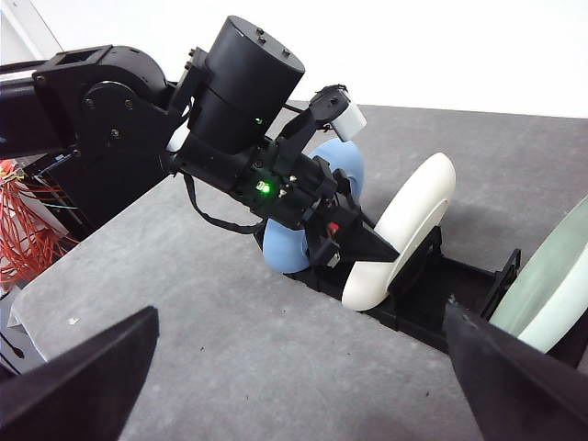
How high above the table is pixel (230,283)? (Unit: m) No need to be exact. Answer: It's 0.00 m up.
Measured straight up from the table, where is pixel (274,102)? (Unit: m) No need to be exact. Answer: Its height is 0.31 m.
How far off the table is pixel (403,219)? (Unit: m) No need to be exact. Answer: It's 0.18 m up.
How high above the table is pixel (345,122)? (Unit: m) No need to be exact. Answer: Its height is 0.27 m.
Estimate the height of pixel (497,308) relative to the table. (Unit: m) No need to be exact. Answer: It's 0.02 m up.
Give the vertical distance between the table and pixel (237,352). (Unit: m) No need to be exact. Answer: Its height is 0.00 m.
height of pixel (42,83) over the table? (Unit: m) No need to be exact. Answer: Its height is 0.38 m.
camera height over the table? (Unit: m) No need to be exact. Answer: It's 0.43 m up.
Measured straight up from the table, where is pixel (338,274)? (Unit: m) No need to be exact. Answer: Its height is 0.02 m.
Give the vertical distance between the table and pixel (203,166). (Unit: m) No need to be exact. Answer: Its height is 0.28 m.
